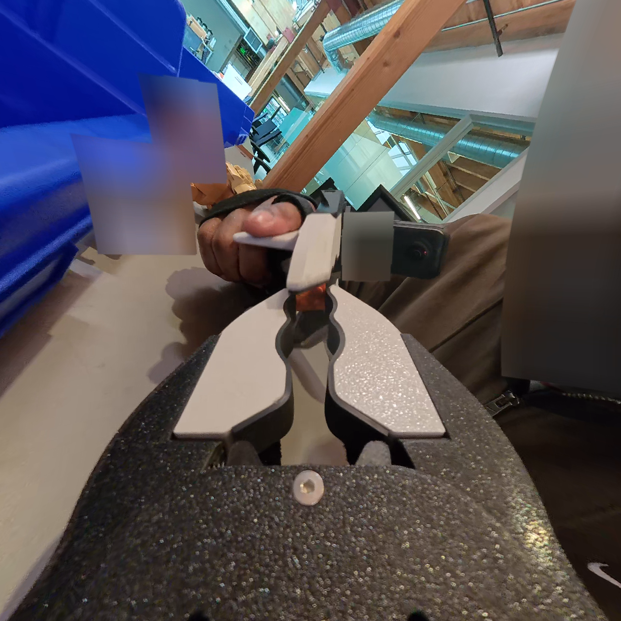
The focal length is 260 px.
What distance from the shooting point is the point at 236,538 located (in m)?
0.043

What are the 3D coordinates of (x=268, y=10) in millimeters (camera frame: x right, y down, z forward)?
(-770, -5469, 4750)

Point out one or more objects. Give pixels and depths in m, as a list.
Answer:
- small orange brick [309,302]: 0.131 m
- beige table [67,369]: 0.129 m

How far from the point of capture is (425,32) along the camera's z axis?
123.3 centimetres

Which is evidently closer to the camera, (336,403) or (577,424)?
(336,403)

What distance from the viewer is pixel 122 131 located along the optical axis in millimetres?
106

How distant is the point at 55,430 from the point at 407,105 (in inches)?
185.14

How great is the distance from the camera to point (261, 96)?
4897mm

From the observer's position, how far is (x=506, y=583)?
39mm

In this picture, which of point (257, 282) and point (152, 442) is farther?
point (257, 282)

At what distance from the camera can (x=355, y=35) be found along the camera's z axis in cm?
373.2

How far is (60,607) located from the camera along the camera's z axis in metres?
0.037

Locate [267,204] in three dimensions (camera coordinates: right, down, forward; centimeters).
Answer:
(-2.9, -7.2, 17.7)

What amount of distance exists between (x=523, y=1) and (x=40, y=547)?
14.912 ft

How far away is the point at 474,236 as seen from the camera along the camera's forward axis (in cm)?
32.5

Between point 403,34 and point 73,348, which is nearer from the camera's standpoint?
point 73,348

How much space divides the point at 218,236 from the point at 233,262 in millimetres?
21

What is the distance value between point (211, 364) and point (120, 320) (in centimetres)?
12.4
